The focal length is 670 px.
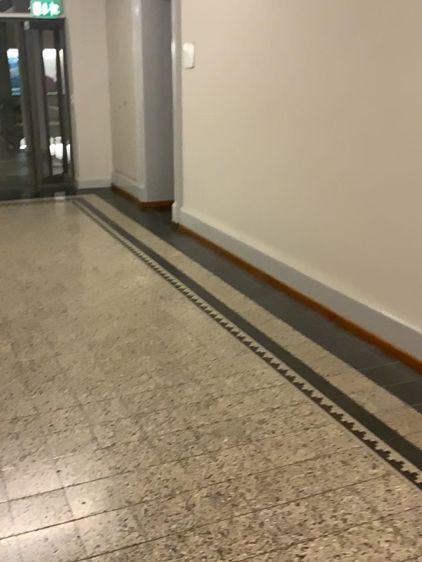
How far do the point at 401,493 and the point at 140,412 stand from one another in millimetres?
1169

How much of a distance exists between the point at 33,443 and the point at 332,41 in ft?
9.25

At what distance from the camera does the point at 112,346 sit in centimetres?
373

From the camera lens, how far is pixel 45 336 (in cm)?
385

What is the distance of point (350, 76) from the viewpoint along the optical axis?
3.81 m

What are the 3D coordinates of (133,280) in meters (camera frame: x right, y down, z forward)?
(-0.56, 0.00, 4.83)

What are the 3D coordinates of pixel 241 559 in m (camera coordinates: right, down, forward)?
(0.09, 0.88, 2.15)

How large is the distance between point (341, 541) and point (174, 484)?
0.64 metres

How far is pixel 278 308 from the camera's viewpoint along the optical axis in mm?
4276

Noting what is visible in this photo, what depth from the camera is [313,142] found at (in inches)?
168

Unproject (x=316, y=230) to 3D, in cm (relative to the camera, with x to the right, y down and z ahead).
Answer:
(69, -33, 438)

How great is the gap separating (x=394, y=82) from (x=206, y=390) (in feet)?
6.08

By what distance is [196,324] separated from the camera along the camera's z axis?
403 cm

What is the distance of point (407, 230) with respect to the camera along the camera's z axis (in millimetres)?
3527

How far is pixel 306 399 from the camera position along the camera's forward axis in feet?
10.3

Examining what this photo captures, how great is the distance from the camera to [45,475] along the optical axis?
256cm

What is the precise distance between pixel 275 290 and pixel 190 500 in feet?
7.87
